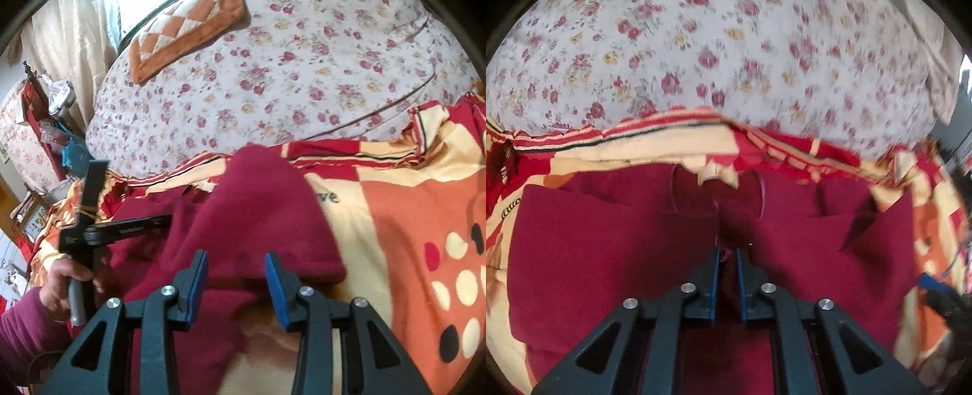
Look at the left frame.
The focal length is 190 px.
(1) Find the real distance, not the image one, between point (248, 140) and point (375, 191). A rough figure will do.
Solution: 255 millimetres
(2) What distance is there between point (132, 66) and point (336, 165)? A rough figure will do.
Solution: 630 millimetres
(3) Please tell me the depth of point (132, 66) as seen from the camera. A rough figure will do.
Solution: 393 millimetres
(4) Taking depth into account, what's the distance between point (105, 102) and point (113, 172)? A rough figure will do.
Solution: 298 millimetres
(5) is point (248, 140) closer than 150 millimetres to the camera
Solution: no
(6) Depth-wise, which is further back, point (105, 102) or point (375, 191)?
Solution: point (105, 102)
